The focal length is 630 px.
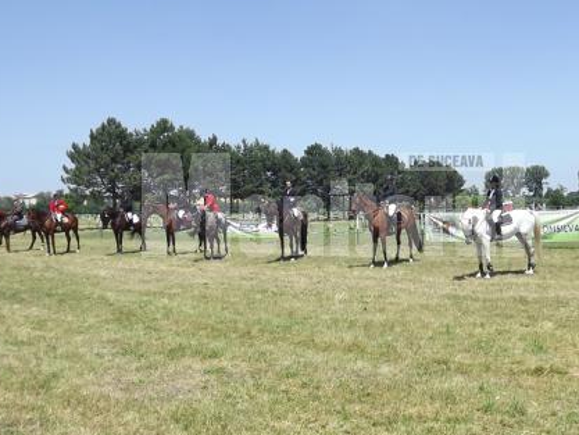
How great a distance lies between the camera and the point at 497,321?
10.8 m

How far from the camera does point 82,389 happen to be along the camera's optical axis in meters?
8.00

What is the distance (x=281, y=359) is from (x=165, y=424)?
8.61 feet

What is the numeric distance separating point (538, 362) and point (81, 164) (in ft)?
237

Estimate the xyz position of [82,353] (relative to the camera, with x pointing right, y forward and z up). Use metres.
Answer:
(-3.12, 9.79, -2.06)

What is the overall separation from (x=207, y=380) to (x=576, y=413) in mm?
4429

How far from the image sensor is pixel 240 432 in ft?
20.9

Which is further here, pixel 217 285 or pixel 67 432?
pixel 217 285

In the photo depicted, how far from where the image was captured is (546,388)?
7.28 metres

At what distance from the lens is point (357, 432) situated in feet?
20.4

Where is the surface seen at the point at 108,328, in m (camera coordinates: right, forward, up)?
(-3.21, 11.52, -1.98)

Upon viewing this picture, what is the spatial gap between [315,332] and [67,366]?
3.83m

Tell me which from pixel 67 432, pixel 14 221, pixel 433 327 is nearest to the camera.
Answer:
pixel 67 432

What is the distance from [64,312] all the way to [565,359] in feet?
32.2

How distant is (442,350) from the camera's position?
29.8ft

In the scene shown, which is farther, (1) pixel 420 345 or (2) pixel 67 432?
(1) pixel 420 345

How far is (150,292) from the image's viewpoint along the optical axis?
621 inches

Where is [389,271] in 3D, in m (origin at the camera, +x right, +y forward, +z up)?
(2.98, 18.55, -1.61)

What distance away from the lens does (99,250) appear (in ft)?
99.2

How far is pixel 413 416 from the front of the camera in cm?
657

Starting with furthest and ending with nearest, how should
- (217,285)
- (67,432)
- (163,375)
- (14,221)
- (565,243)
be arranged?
(14,221), (565,243), (217,285), (163,375), (67,432)

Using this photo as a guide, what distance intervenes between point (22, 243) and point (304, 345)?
101 feet

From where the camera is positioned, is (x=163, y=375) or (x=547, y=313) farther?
(x=547, y=313)
